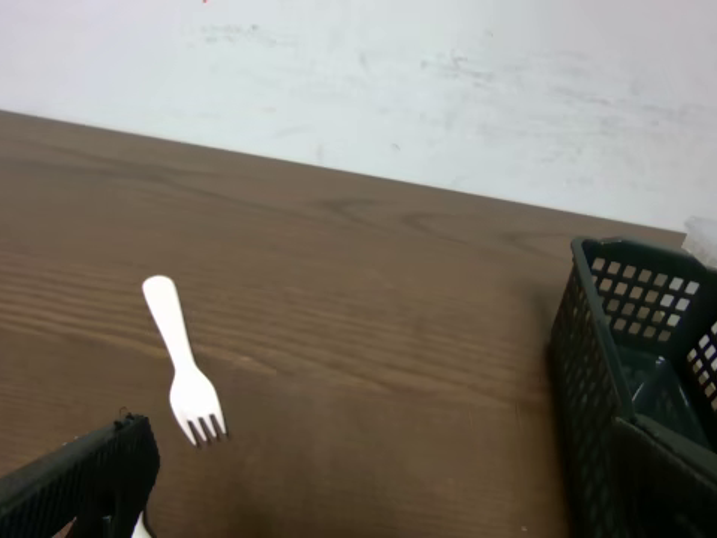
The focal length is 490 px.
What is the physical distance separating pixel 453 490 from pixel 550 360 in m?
0.150

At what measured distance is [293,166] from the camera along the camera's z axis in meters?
0.589

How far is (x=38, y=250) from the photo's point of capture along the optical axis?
384 millimetres

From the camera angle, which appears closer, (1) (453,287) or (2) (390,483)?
(2) (390,483)

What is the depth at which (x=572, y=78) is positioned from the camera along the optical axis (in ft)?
1.707

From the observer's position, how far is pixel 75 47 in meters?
0.548

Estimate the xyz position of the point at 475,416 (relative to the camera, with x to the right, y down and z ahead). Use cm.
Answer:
(7.6, 9.5, 31.1)

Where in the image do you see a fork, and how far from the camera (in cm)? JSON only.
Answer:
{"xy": [181, 363], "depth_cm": 30.9}

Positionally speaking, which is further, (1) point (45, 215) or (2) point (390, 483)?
(1) point (45, 215)

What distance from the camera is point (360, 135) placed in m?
0.572

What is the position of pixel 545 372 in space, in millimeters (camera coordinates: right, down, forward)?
(140, 77, 356)

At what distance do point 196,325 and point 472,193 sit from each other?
1.275ft

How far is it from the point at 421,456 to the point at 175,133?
48.9cm

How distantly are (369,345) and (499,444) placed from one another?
110 millimetres

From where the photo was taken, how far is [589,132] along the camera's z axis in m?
0.552

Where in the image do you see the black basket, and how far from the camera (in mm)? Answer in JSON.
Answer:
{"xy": [686, 404], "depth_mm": 338}

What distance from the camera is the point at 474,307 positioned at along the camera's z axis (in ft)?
1.347

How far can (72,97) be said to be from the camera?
58.1 centimetres

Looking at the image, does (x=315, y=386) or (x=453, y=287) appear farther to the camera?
(x=453, y=287)
